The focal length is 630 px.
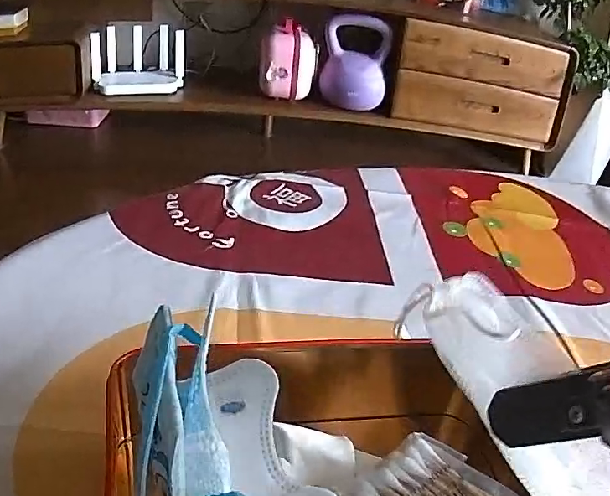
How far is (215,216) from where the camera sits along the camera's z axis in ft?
1.584

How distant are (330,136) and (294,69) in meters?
0.304

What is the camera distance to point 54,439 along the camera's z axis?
0.282m

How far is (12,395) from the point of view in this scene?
0.992ft

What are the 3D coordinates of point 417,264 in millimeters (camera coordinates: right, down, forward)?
(84, 10, 466)

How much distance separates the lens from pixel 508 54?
5.423 feet

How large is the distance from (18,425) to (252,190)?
0.969 ft

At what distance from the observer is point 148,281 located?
1.326 feet

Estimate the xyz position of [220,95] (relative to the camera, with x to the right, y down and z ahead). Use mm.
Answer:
(-225, -439, 1743)

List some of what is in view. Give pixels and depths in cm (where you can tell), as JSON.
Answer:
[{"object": "wooden cabinet", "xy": [208, 67], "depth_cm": 188.4}, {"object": "orange-red tin box", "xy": [124, 436]}, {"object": "white cloth", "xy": [325, 457], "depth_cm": 24.0}, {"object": "blue-and-white face mask", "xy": [199, 461]}]

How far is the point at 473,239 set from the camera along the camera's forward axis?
514 mm

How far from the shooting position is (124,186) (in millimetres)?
1559

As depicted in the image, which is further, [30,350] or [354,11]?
[354,11]

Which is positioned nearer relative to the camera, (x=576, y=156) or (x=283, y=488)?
(x=283, y=488)

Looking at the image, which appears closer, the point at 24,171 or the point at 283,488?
the point at 283,488

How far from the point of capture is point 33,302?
0.372m

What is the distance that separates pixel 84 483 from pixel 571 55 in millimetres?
1790

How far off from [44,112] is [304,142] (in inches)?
31.25
